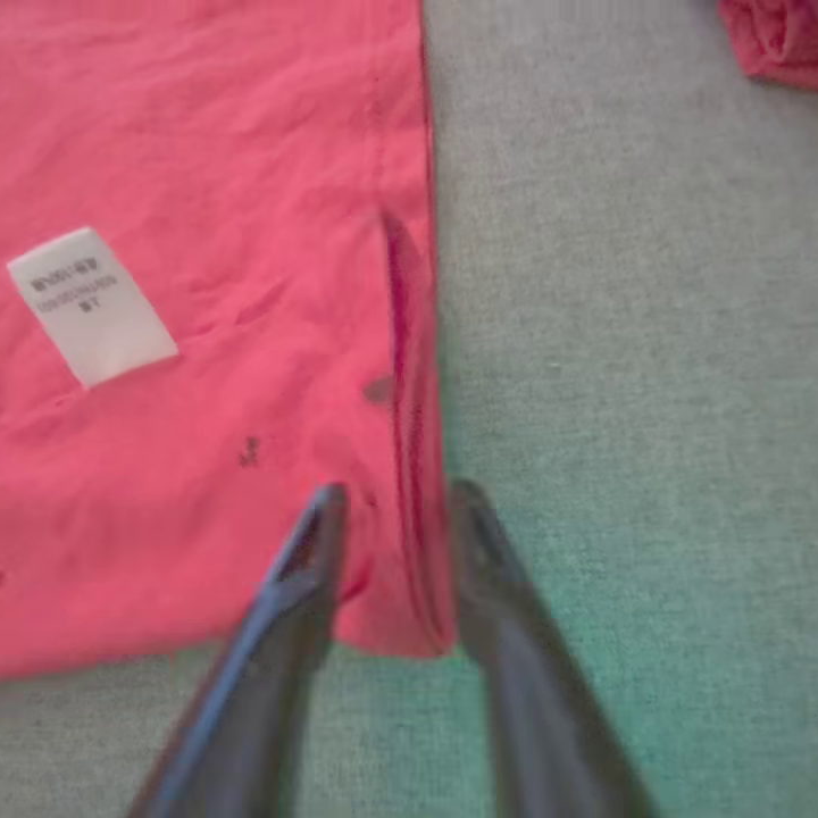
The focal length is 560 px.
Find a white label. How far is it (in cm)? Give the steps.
Location: (90, 305)
Endpoints: (49, 243), (130, 368)
Size in pixels = √((130 − 49)² + (368 − 243)²) = 149 px
True size ≈ 3.2 cm
Distance from the camera = focal length × true size / size in pixels = 560 × 3.2 / 149 = 12.0 cm
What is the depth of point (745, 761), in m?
0.110
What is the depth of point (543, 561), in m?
0.124
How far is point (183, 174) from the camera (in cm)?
15.8
